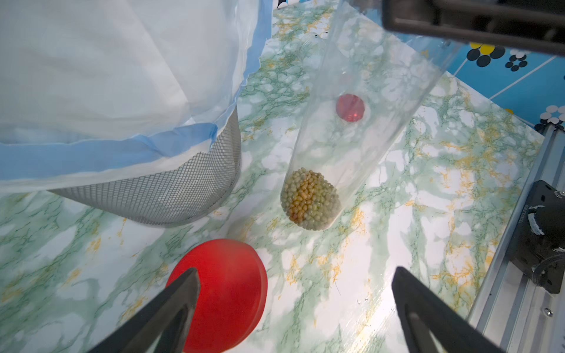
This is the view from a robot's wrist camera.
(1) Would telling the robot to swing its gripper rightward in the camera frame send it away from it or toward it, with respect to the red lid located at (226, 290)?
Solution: Away from it.
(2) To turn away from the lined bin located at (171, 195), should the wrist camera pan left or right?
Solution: Right.
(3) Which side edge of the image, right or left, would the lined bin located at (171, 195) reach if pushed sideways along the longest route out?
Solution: Right.
